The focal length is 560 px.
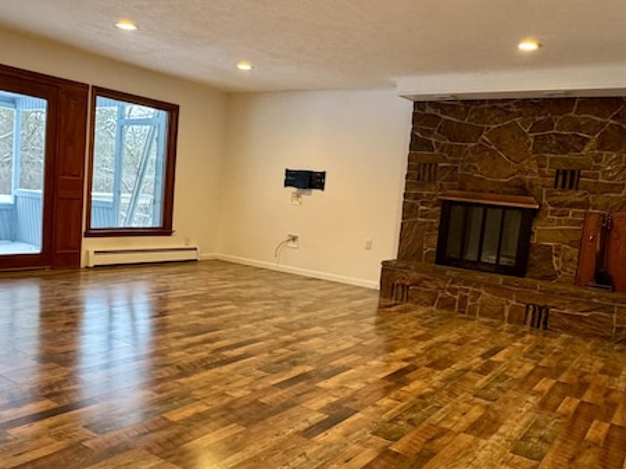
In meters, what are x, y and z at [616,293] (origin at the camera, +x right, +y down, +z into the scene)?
(2.77, 0.54, 5.17)

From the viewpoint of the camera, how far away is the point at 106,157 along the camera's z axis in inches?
259

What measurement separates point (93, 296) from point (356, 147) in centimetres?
358

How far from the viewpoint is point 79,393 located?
8.71 feet

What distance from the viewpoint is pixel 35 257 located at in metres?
5.90

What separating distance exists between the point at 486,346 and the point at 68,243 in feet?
14.9

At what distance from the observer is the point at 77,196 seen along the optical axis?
617 cm

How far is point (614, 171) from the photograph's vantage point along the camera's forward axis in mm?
5342

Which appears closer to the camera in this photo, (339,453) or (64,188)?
(339,453)

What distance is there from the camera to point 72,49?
5.86 m

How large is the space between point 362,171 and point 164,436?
16.4ft

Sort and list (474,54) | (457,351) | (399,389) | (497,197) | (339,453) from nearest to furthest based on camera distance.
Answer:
(339,453)
(399,389)
(457,351)
(474,54)
(497,197)

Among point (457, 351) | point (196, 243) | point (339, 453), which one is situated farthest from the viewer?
point (196, 243)

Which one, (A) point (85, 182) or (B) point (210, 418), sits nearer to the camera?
(B) point (210, 418)

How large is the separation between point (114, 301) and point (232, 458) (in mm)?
2917

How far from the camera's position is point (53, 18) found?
4.70m

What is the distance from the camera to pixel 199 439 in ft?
7.51

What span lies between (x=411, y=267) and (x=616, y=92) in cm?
246

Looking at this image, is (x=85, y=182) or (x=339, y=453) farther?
(x=85, y=182)

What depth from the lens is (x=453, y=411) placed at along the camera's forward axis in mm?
2885

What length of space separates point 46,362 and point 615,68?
4.91 meters

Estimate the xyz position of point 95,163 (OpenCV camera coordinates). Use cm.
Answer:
(-255, -83, 643)

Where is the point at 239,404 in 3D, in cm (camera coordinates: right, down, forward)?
(-36, 84, 271)
